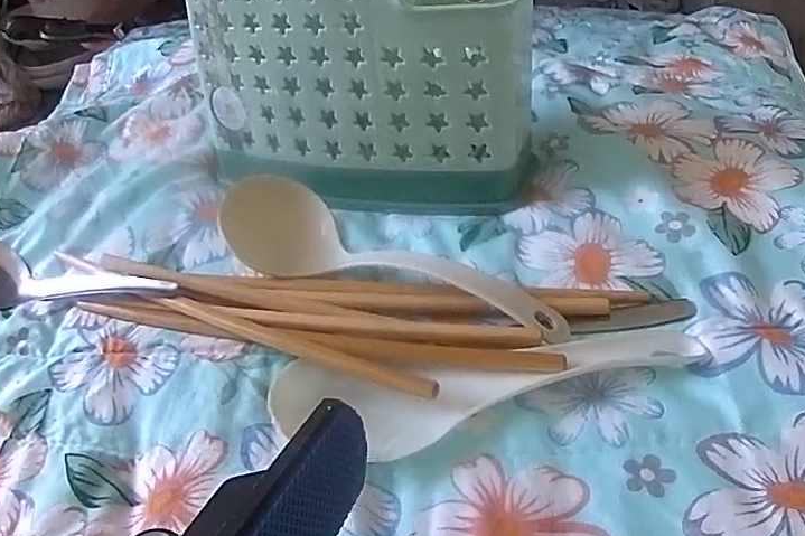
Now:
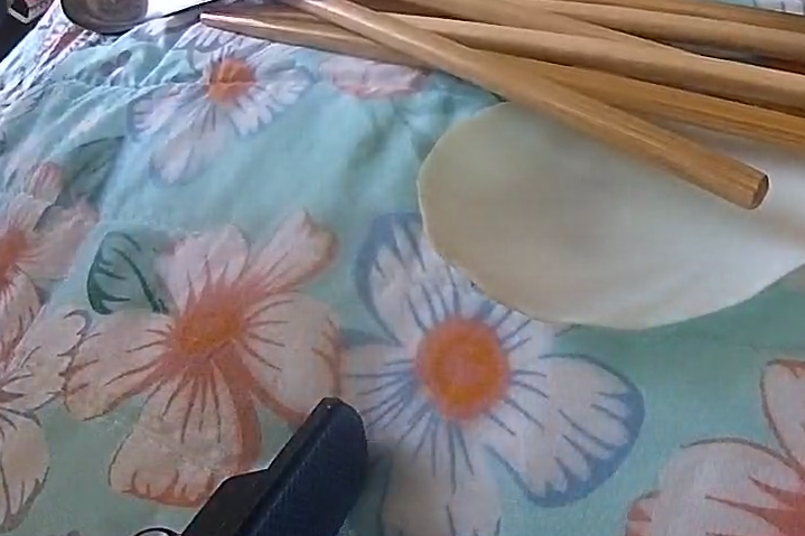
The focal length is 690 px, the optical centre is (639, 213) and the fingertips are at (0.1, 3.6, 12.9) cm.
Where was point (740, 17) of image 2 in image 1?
[415, 292]
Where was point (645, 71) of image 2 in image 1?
[368, 332]
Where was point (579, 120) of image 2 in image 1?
[338, 365]
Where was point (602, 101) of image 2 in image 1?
[348, 353]
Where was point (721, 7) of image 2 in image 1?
[405, 287]
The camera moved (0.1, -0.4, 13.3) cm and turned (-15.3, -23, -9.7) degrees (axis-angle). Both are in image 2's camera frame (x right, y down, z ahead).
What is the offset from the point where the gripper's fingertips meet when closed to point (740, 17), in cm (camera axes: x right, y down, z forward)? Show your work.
Match in image 1: (415, 292)
Lens distortion: too large to triangulate
Depth by eye ~ 16.0 cm
Right of the camera ~ 2.4 cm
Down from the camera ~ -4.7 cm
Offset = (right, down, depth) - fingertips = (2.4, -4.7, 16.0) - (0.1, 3.6, 12.9) = (2.3, -8.3, 3.1) cm
Between the fingers? no
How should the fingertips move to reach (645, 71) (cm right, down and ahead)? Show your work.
Match in image 1: (368, 332)
Lens distortion: too large to triangulate
Depth by eye ~ 14.6 cm
Right of the camera = (x - centre x) * depth / focal length = (645 - 639) * 14.6 / 690 = 0.1 cm
Down from the camera = (y - centre y) * depth / focal length = (71 - 213) * 14.6 / 690 = -3.0 cm
Offset = (right, down, depth) - fingertips = (0.1, -3.0, 14.6) - (0.1, 3.6, 12.9) = (0.0, -6.6, 1.7) cm
Between the fingers? no
